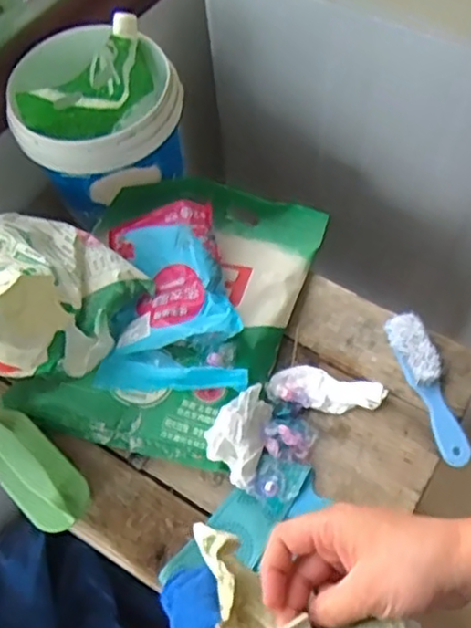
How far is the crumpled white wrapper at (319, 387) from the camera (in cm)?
69.2
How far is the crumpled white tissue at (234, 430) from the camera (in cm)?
64.4
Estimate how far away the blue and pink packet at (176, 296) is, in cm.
68.6
